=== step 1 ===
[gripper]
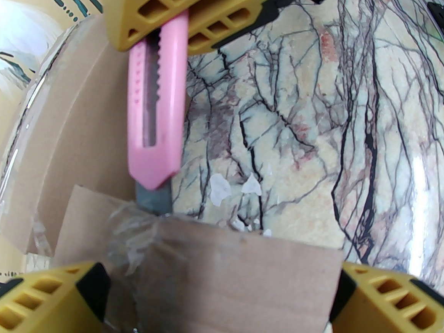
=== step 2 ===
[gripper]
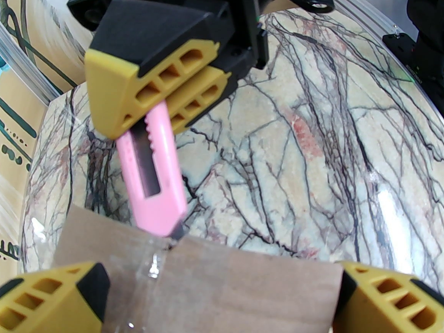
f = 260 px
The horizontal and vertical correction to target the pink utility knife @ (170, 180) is 1.2 cm to the left and 2.6 cm up.
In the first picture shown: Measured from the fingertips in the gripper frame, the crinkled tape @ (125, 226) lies 3.2 cm to the left, 1.2 cm up and 1.4 cm forward.
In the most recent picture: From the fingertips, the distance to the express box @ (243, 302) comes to 2.2 cm.
